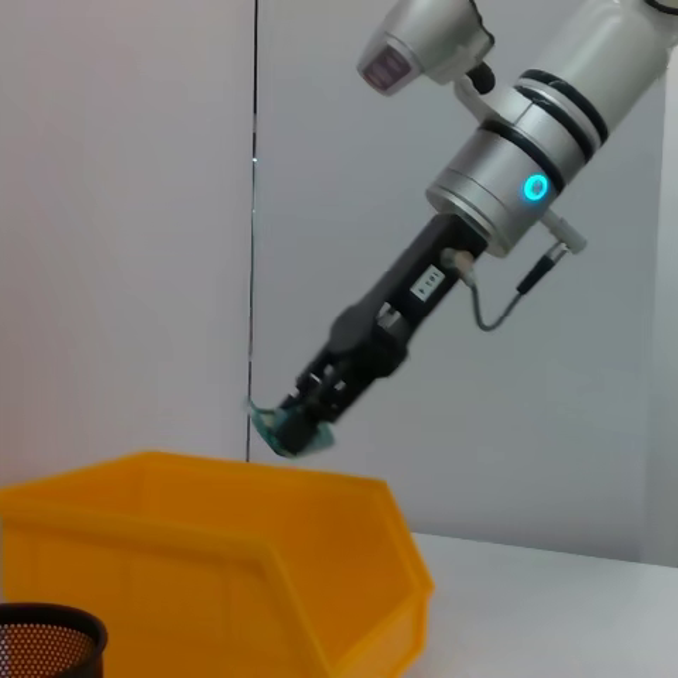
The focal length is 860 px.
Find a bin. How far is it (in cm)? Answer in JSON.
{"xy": [219, 567], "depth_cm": 42.0}
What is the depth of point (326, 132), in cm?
88.0
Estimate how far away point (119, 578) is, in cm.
44.6
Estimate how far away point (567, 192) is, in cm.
81.5
